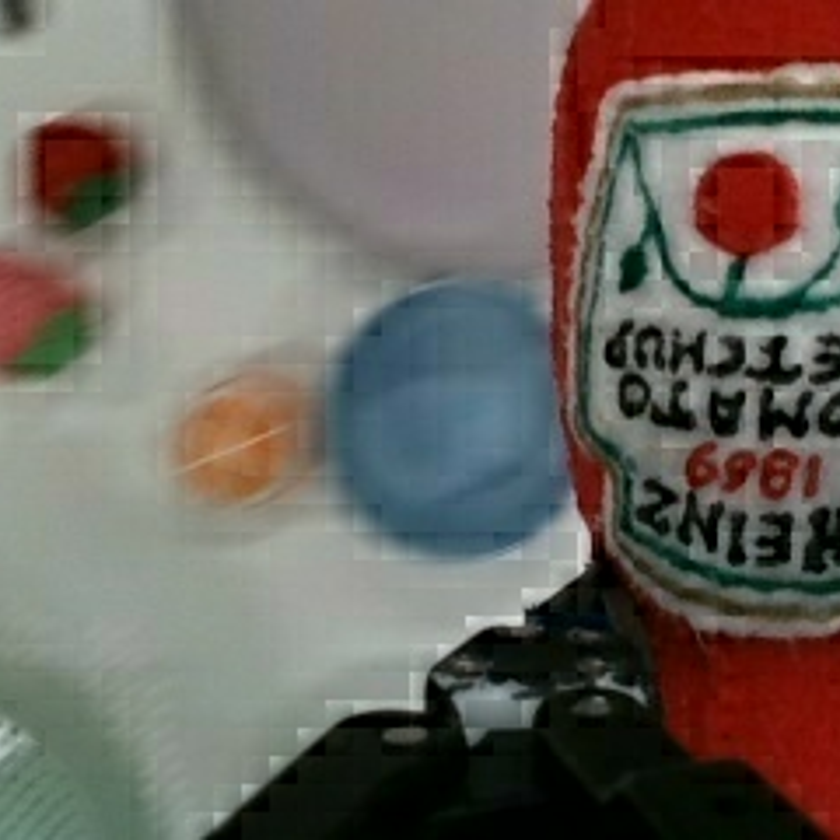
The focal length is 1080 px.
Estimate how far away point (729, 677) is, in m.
0.137
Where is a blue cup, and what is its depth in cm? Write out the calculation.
Position in the image: (442, 400)
Edge pixels: (424, 288), (462, 555)
Apparent span = √((462 - 424)² + (555 - 288)²) = 270 px
Real span ≈ 11.1 cm
Distance = focal length × real span / apparent span = 1080 × 11.1 / 270 = 44.4 cm
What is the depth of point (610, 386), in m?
0.135
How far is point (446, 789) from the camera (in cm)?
10.0
